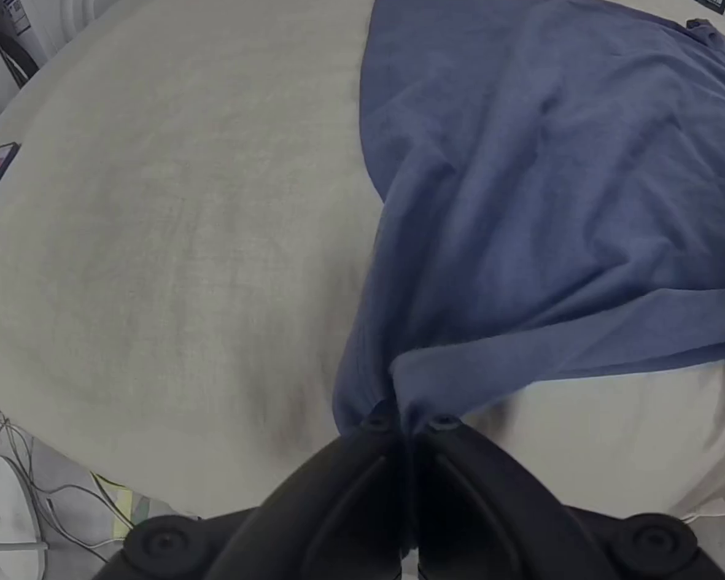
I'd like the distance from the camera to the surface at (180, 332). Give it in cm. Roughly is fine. 14 cm.
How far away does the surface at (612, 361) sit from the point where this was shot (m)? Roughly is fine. 0.12 m.
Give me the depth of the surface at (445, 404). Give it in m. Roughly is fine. 0.11 m.
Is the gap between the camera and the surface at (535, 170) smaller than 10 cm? No.
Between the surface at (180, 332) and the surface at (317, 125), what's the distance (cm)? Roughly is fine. 13 cm.
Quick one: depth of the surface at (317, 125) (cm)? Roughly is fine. 19 cm.
